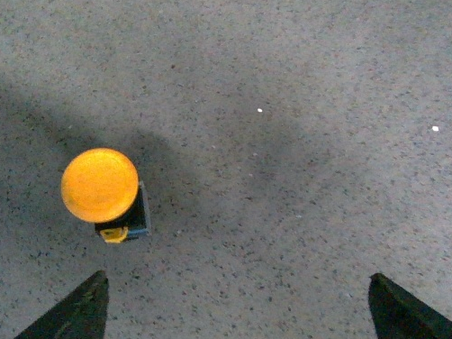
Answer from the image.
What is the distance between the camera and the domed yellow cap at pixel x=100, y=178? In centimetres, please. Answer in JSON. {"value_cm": 16.4}
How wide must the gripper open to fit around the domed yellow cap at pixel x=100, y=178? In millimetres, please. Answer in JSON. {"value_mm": 35}
